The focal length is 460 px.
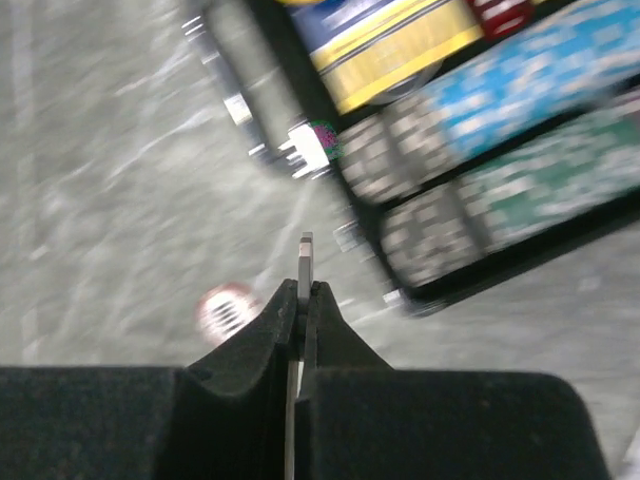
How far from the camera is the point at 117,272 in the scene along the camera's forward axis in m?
0.29

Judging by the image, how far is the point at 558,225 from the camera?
0.659 ft

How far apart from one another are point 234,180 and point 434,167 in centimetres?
11.8

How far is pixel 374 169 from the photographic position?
20.4 cm

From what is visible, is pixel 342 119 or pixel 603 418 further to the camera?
pixel 603 418

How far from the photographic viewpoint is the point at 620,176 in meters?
0.18

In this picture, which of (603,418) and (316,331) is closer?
(316,331)

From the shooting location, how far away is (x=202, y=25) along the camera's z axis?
24.9 centimetres

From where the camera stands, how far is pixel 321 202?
0.843 feet

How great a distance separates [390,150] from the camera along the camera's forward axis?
7.92 inches

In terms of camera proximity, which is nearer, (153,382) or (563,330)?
(153,382)

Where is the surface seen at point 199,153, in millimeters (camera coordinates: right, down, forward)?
(-70, -50, 266)

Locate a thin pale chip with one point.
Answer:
(305,258)

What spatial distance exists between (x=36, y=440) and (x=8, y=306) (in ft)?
1.11

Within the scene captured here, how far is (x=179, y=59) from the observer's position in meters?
0.26

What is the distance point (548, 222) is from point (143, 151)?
22.2 centimetres

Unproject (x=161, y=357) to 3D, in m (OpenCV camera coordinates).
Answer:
(-0.101, 0.074, 0.293)

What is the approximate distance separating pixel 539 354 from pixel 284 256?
15.1 centimetres
